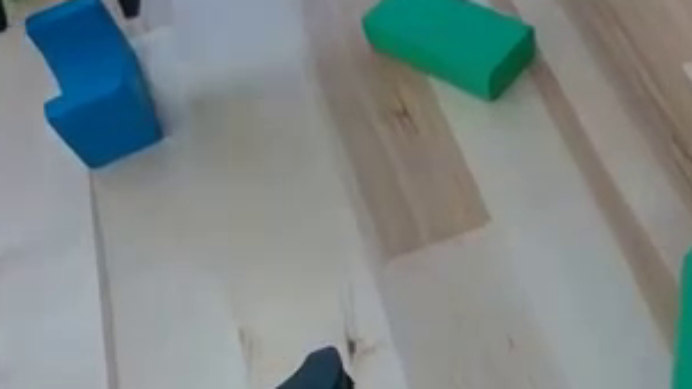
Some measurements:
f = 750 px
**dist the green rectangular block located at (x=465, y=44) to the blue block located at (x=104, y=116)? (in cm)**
about 13.2 centimeters

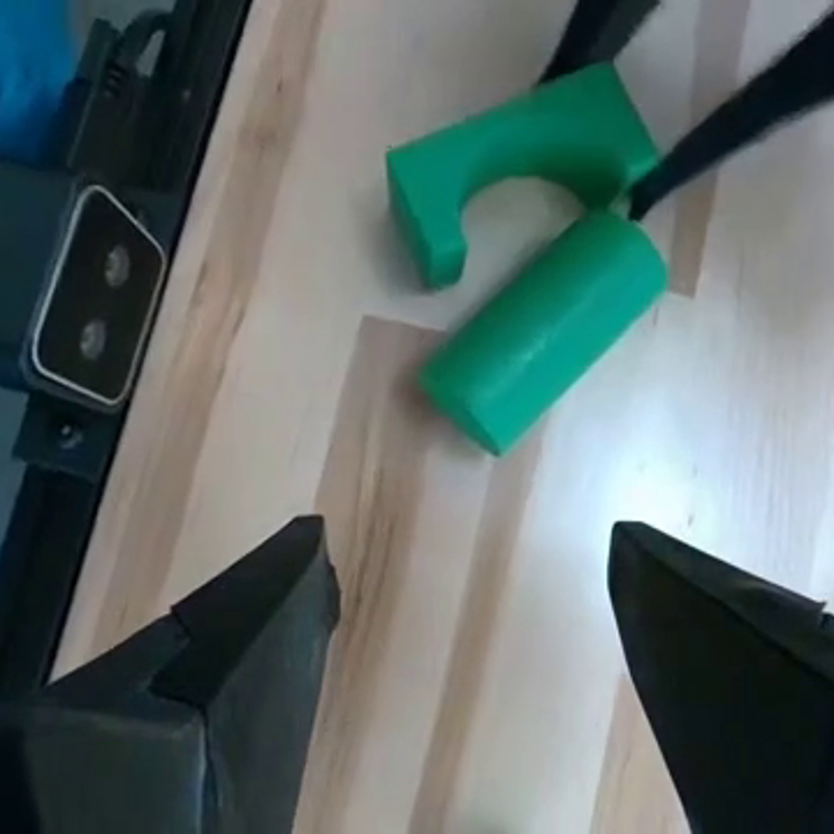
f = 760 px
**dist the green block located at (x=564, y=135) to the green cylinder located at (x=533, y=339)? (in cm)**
about 5.4 centimeters

